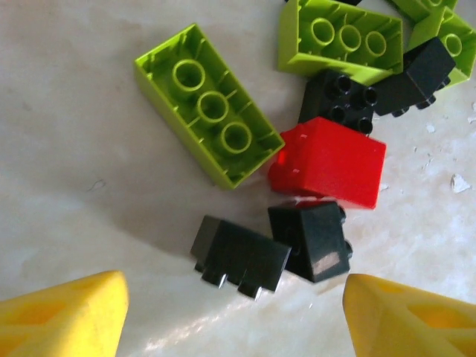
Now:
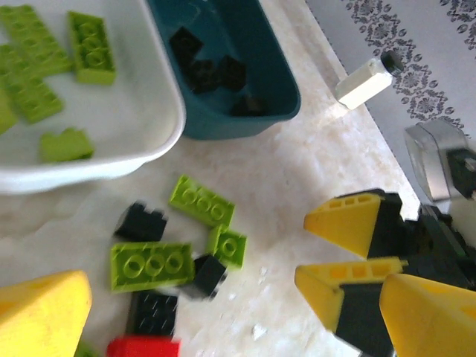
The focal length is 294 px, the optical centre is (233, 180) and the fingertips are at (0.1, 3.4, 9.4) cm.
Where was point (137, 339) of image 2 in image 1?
[331, 123]
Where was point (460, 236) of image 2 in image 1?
out of view
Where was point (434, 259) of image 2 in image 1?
out of view
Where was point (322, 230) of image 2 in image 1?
out of view
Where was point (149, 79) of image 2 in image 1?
out of view
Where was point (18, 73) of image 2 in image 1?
out of view
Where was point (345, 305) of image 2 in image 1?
out of view
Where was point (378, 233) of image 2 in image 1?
out of view
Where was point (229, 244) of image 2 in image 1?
[454, 39]
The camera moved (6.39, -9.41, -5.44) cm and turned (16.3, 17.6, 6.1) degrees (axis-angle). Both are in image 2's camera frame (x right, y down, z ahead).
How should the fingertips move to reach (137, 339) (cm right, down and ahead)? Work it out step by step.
In image 1: (331, 123)
Lens distortion: small
Corrected for the turn = (331, 123) rotated by (-16.3, -17.6, -6.1) degrees = (234, 204)
Disparity in y = 204 − 339 = -135 px
Pixels from centre = 204 − 180 = 24 px
Depth = (focal length × move down − pixels from centre × move ahead) ÷ disparity = (294 × (-9.41) − 24 × (-5.44)) ÷ (-135) = (-2766.54 − (-130.56)) ÷ (-135) = -2635.98 ÷ (-135) = 19.5 cm
Right of the camera = (x − centre x) × depth ÷ focal length = (137 − 233) × 19.5 ÷ 294 = -6.4 cm
Down from the camera = (y − centre y) × depth ÷ focal length = (339 − 180) × 19.5 ÷ 294 = 10.5 cm
Offset = (right, down, depth) − fingertips = (-6.4, 10.5, 19.5) − (0.1, 3.4, 9.4) = (-6.5, 7.1, 10.1) cm
Would closing now pinch that exact spot? no
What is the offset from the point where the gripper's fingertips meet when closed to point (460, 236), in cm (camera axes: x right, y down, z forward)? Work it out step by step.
In image 1: out of view, so can't triangulate
Depth by eye ≈ 18.4 cm
Right of the camera ≈ 14.4 cm
Down from the camera ≈ 3.5 cm
Offset = (right, down, depth) − fingertips = (14.4, 3.5, 18.4) − (0.1, 3.4, 9.4) = (14.3, 0.1, 9.0) cm
Would closing now pinch that exact spot? no
